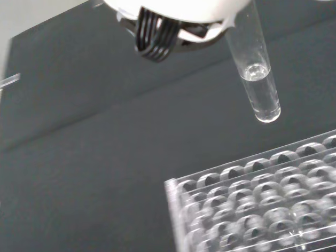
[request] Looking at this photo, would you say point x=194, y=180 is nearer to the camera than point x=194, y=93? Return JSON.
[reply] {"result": true}
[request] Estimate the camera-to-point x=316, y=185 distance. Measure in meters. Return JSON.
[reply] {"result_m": 0.340}
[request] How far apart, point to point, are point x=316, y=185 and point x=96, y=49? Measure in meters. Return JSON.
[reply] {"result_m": 0.449}
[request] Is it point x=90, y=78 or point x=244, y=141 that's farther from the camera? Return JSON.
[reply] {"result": "point x=90, y=78"}
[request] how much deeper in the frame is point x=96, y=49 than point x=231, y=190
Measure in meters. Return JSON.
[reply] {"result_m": 0.245}
